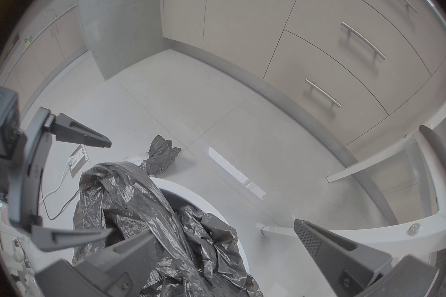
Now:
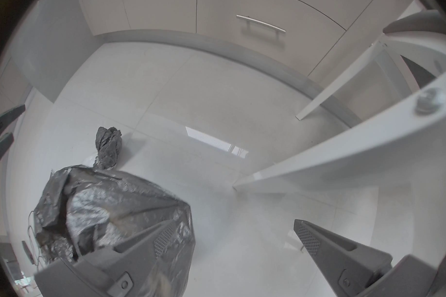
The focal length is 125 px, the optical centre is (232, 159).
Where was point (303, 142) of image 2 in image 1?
[327, 203]
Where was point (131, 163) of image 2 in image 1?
[175, 178]
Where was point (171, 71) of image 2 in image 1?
[231, 105]
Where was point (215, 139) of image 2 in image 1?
[257, 183]
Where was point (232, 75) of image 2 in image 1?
[282, 127]
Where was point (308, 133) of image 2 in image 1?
[333, 196]
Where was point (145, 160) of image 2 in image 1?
[189, 180]
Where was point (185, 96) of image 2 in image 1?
[240, 134]
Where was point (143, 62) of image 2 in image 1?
[206, 86]
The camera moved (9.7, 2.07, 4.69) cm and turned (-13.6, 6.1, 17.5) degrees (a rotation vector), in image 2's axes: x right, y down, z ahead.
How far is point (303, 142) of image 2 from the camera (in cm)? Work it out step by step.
Same point in image 1: (327, 203)
Lens distortion: too large to triangulate
Estimated depth ~ 43.8 cm
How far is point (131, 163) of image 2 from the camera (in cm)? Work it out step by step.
Same point in image 1: (175, 178)
Lens distortion: too large to triangulate
Estimated depth ~ 31.2 cm
